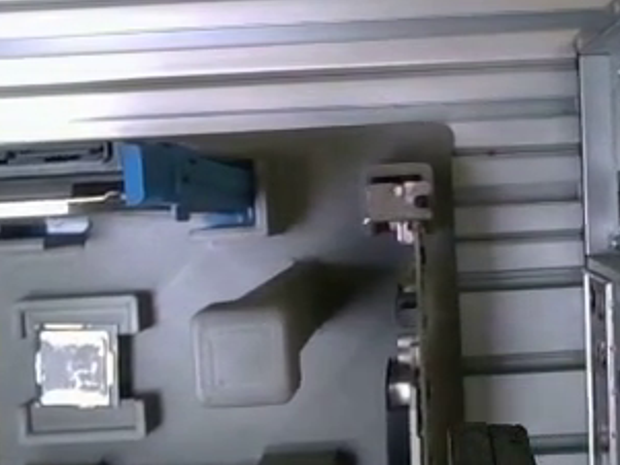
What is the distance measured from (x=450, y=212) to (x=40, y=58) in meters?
0.203

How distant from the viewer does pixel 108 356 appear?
1.247 feet

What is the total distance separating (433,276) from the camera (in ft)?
1.214

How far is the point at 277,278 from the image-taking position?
312 mm

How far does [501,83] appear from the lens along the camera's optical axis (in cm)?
36.5

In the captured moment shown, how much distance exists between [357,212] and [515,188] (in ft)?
0.243

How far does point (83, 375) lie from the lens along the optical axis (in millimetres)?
382

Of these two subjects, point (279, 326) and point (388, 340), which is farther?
point (388, 340)

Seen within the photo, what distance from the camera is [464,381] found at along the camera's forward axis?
1.234 feet

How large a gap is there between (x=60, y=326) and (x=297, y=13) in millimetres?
176

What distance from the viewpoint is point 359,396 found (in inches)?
14.78

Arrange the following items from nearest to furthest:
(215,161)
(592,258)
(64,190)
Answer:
1. (64,190)
2. (215,161)
3. (592,258)

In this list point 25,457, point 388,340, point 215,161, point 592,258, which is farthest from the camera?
point 25,457

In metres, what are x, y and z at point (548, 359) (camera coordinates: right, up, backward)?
(0.111, -0.059, -0.370)

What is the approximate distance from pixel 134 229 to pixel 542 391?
202 millimetres

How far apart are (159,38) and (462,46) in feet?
0.459

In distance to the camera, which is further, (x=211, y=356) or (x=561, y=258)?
(x=561, y=258)

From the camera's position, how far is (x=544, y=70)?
0.362m

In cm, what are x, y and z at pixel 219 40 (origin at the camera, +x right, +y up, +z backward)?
(-4.1, 8.9, -38.3)

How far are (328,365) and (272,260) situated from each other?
0.054 m

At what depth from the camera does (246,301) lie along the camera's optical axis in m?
0.251

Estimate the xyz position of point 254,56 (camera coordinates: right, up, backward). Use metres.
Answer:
(-0.025, 0.081, -0.381)

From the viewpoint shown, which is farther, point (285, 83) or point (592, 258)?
point (285, 83)
